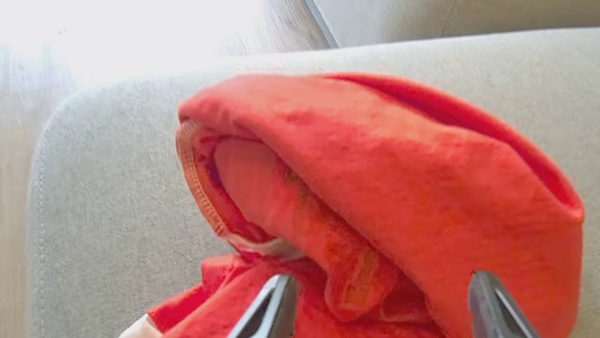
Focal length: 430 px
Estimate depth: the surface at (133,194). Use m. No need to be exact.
It's roughly 0.33 metres from the lens.

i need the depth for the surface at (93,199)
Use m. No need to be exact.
Maybe 0.33 metres.

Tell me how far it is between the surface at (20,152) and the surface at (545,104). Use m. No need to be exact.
About 0.80 metres.

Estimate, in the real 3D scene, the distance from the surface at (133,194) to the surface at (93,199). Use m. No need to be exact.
It comes to 0.03 metres.

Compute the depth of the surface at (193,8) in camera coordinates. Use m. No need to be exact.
About 1.07 metres.

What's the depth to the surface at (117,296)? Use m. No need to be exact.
That's 0.28 metres.

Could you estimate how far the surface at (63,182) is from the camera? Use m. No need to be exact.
It's 0.35 metres away.

